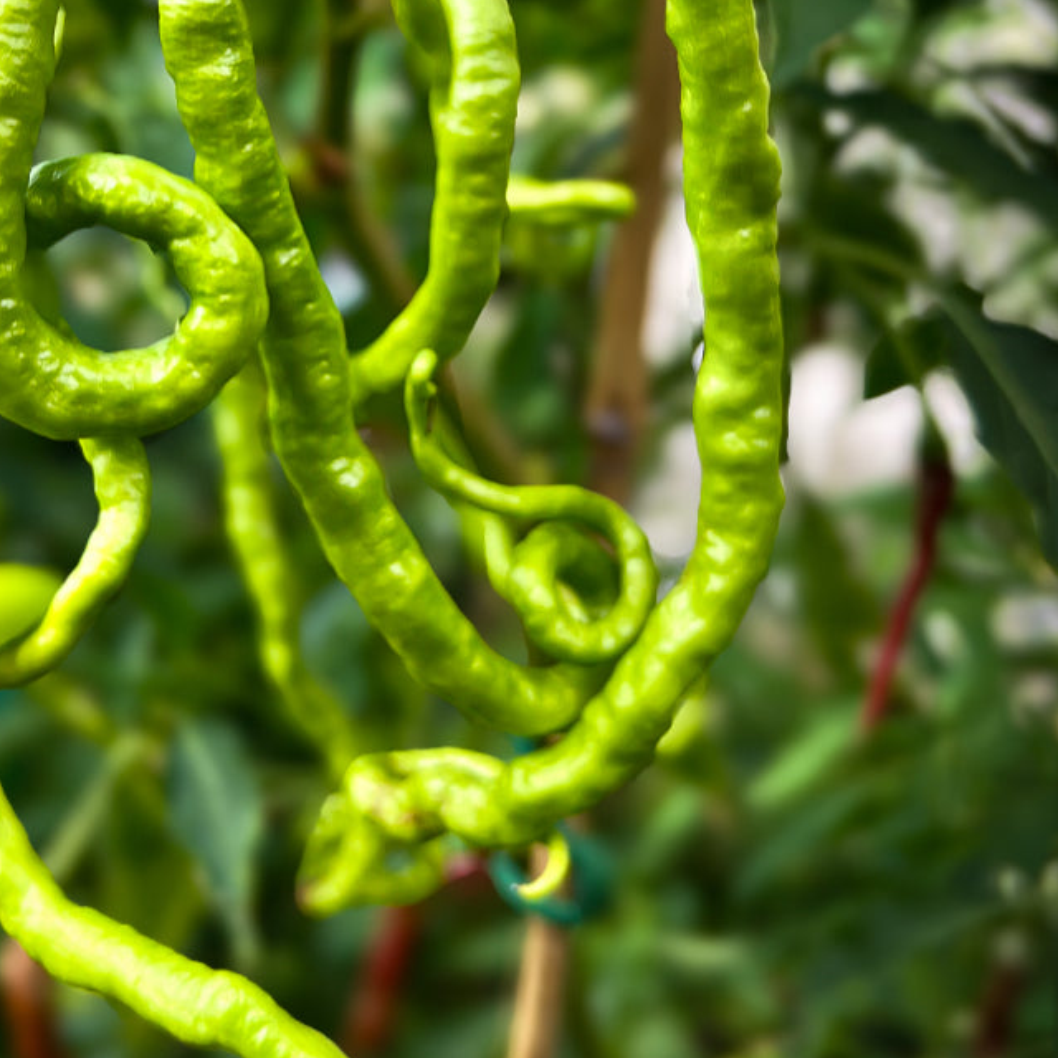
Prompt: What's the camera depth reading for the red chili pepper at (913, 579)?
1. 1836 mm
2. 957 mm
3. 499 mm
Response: 3

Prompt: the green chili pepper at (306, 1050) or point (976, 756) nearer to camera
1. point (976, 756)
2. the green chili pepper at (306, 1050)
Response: 2

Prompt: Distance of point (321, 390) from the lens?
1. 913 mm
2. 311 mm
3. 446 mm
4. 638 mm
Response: 2

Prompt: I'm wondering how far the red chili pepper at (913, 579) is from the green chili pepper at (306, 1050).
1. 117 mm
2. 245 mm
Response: 2

